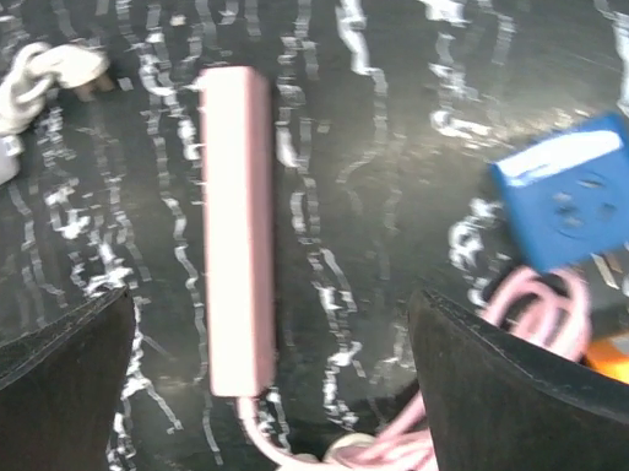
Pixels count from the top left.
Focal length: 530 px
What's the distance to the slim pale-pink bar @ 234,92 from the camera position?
Approximately 314 mm.
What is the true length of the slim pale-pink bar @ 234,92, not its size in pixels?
Somewhere around 196 mm.
